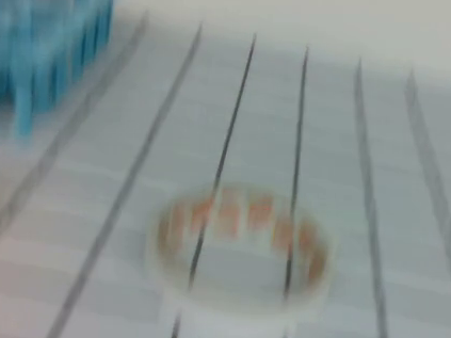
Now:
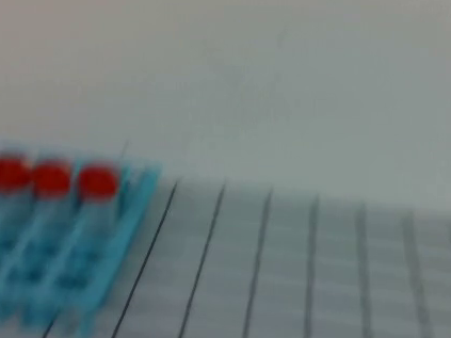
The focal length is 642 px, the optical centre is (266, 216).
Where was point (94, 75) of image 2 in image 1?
out of view
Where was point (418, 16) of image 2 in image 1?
out of view
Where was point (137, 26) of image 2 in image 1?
out of view
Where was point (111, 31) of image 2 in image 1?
out of view
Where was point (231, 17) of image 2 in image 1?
out of view
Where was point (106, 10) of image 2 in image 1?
out of view
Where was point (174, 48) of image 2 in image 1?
out of view
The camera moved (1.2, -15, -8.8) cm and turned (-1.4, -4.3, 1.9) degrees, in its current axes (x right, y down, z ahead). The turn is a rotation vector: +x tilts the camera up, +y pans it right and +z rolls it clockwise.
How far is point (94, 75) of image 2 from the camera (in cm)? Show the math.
In image 1: out of view, so can't triangulate
Depth ≈ 62.2 cm
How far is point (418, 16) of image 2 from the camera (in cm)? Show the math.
In image 1: out of view, so can't triangulate
Depth ≈ 56.3 cm
